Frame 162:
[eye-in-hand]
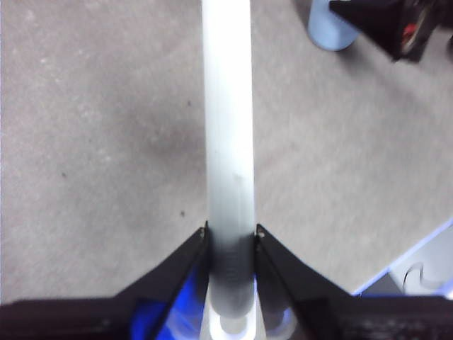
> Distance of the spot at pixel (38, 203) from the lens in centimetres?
Roughly 31.3 cm
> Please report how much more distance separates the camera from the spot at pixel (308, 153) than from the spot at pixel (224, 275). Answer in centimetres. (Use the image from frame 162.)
Roughly 22.7 cm
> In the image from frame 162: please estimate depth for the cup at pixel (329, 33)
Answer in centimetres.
Roughly 35.8 cm
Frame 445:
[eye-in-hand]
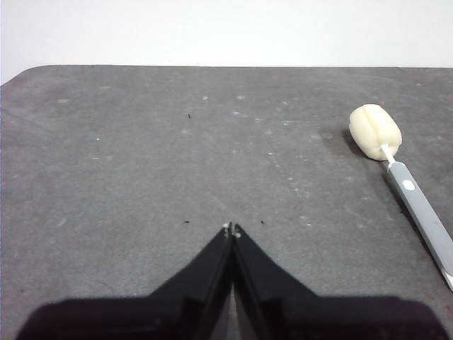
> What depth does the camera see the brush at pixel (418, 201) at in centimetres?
Roughly 31.9 cm
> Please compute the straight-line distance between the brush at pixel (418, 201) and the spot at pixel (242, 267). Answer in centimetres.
Roughly 28.7 cm
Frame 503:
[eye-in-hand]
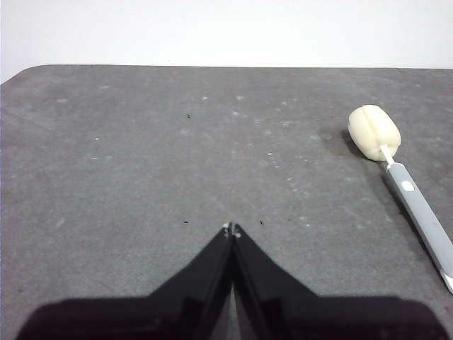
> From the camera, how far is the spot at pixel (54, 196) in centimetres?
Roughly 33.1 cm
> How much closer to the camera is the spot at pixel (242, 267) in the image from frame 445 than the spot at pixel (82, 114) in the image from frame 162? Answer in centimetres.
24.6 cm
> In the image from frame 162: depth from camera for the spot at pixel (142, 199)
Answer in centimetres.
Roughly 32.0 cm
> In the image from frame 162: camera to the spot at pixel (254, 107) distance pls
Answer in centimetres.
Roughly 35.7 cm
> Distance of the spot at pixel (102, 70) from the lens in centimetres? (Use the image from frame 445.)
Roughly 68.3 cm
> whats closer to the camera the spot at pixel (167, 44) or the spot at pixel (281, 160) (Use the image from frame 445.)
The spot at pixel (281, 160)
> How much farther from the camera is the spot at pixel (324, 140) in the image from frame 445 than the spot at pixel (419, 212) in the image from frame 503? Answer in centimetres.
15.1 cm
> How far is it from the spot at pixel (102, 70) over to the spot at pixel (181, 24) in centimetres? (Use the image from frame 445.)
Roughly 19.4 cm
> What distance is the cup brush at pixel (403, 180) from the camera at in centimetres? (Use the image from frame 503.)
Roughly 34.5 cm
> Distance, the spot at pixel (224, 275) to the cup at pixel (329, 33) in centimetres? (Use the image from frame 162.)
Roughly 32.6 cm
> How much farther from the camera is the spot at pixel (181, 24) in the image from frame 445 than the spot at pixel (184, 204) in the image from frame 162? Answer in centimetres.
36.6 cm
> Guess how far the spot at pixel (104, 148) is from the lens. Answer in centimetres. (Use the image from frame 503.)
Roughly 41.3 cm
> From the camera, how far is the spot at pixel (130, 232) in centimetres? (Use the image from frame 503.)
Roughly 29.3 cm
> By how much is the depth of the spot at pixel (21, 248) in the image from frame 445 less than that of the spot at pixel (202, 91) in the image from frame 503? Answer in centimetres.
33.3 cm
